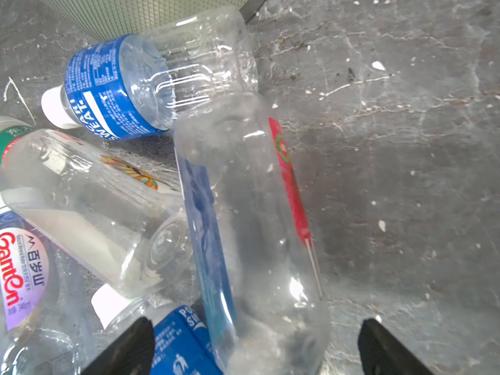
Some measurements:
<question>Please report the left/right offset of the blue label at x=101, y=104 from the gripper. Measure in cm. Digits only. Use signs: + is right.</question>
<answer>-9.9</answer>
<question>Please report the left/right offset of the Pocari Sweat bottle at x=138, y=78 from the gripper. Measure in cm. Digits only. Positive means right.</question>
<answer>-7.1</answer>
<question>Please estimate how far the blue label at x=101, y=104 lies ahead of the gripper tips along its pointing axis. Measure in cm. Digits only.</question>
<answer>10.5</answer>
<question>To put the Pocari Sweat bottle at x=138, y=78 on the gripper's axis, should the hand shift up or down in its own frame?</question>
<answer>up</answer>
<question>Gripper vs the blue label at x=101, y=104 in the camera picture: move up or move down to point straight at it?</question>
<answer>up</answer>
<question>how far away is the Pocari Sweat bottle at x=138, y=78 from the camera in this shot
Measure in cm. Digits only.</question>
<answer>15.3</answer>
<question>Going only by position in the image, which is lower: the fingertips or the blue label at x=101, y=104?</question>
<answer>the fingertips</answer>
